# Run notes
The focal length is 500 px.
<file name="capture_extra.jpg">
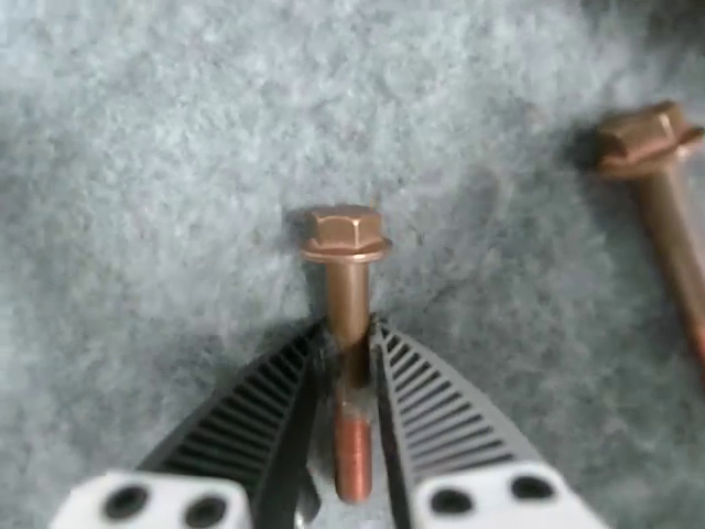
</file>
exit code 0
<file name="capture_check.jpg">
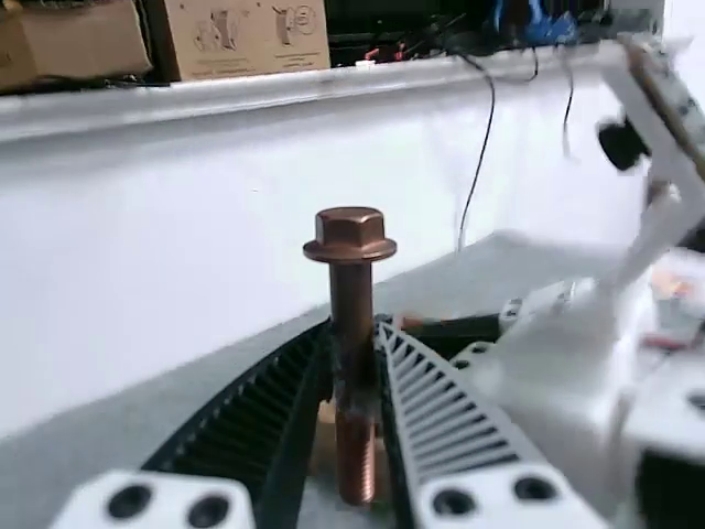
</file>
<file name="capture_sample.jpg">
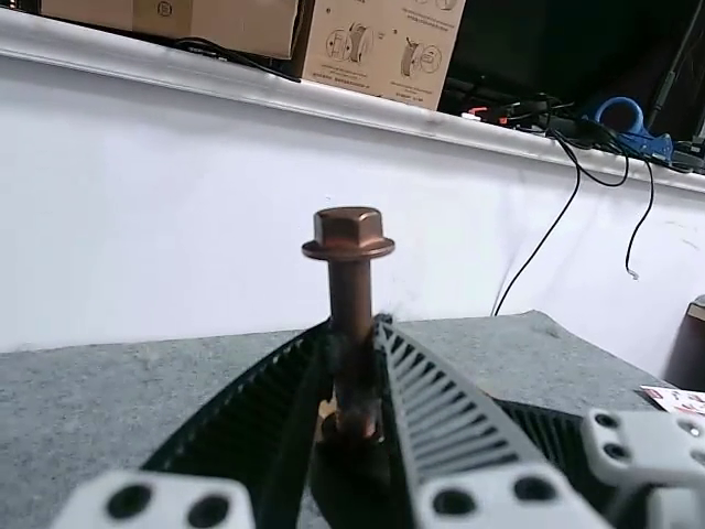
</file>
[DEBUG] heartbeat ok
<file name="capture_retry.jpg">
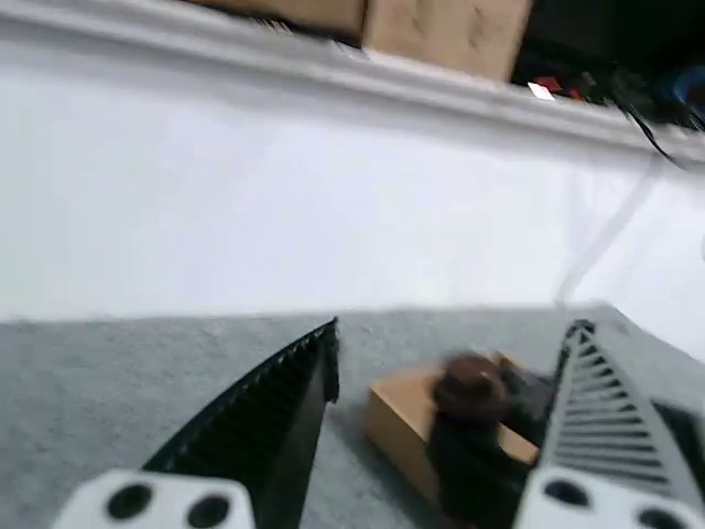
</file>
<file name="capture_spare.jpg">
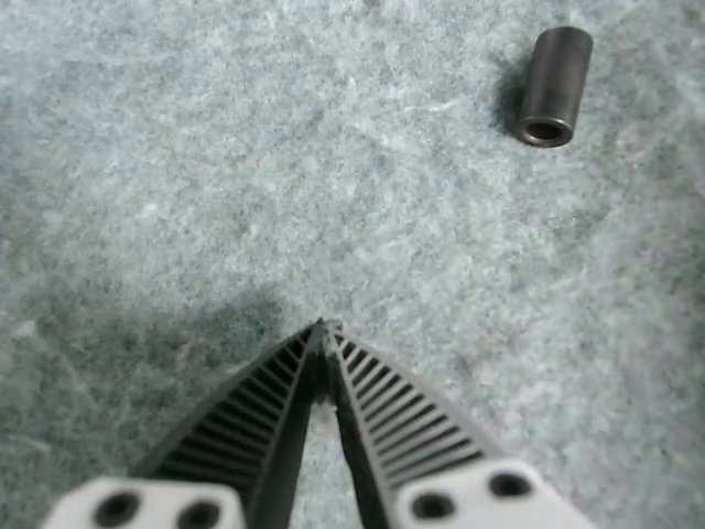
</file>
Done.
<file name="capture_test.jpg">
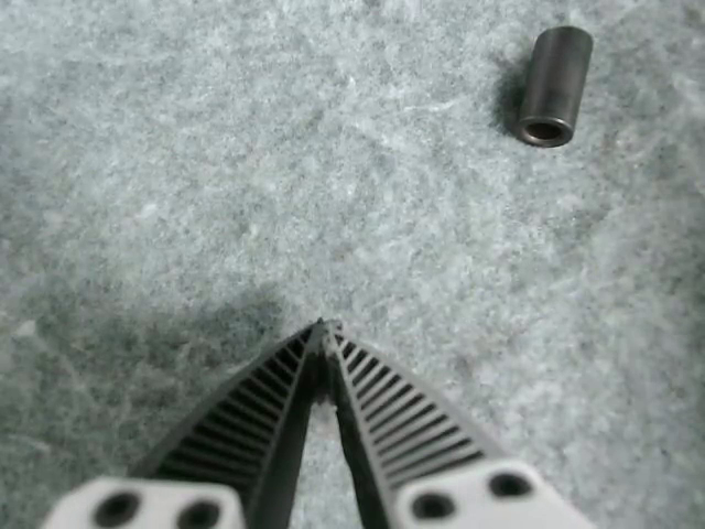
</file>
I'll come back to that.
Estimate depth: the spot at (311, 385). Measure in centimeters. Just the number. 11.5
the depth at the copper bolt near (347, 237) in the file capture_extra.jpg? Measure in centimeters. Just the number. 10.5
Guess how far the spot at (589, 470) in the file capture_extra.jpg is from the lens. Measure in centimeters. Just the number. 12.2
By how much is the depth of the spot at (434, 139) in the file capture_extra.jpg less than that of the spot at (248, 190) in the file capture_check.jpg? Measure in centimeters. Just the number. 41.2
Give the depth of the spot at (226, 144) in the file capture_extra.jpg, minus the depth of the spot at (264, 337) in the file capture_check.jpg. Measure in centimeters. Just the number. -43.7
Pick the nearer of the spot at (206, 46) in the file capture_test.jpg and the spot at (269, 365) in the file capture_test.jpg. spot at (269, 365) in the file capture_test.jpg
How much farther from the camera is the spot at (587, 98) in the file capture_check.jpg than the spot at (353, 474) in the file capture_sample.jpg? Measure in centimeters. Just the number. 79.7
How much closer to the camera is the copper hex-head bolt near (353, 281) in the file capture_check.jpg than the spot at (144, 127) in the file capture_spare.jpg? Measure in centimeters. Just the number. 5.4
